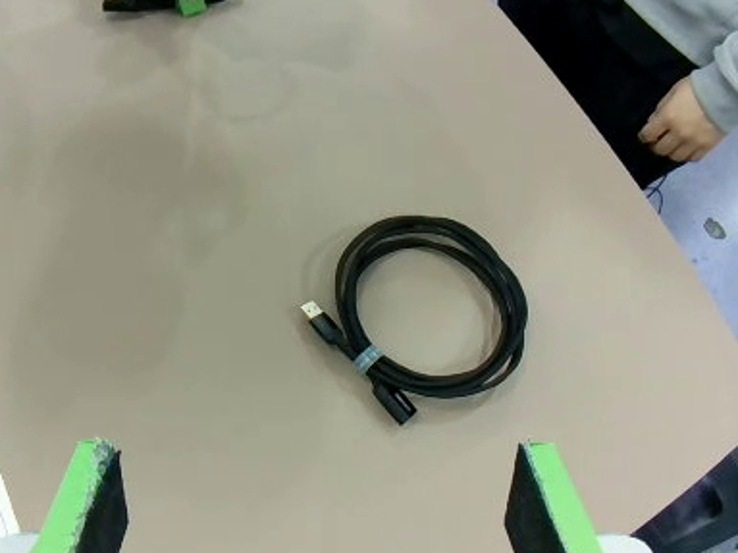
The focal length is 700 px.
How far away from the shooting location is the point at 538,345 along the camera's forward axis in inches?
21.01

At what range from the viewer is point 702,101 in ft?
2.47

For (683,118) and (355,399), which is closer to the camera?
(355,399)

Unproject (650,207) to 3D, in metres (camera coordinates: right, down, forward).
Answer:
(0.274, -0.067, 0.640)

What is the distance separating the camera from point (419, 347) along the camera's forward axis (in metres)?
0.51

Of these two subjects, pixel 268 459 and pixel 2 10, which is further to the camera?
pixel 2 10

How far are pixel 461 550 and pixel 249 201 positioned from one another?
299 mm

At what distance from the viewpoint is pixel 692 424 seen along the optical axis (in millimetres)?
539

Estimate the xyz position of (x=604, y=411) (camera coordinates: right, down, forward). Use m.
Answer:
(0.186, 0.104, 0.523)

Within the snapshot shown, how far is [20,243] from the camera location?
46.2cm

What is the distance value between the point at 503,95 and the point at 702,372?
319 mm

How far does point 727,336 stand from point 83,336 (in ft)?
1.80

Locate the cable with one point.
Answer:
[430,303]

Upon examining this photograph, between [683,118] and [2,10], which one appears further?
[683,118]

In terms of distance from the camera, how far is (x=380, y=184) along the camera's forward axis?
56.8 centimetres

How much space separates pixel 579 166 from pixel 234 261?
0.34m

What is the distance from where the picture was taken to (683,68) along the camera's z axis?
2.674 ft

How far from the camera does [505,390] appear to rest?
50.9cm
